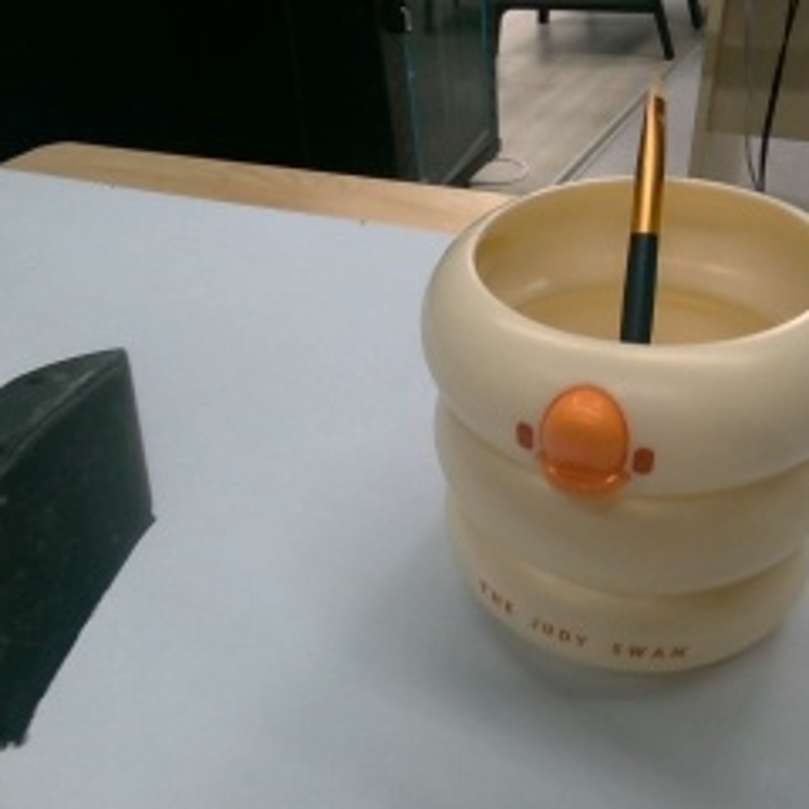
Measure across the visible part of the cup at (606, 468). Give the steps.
Physical span ≈ 12.6 cm
Edge pixels: (546, 648), (701, 184)
Span in the image = √((701 − 546)² + (648 − 184)²) = 489 px
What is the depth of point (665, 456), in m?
0.13
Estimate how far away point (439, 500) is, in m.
0.24
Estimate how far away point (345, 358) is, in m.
0.31
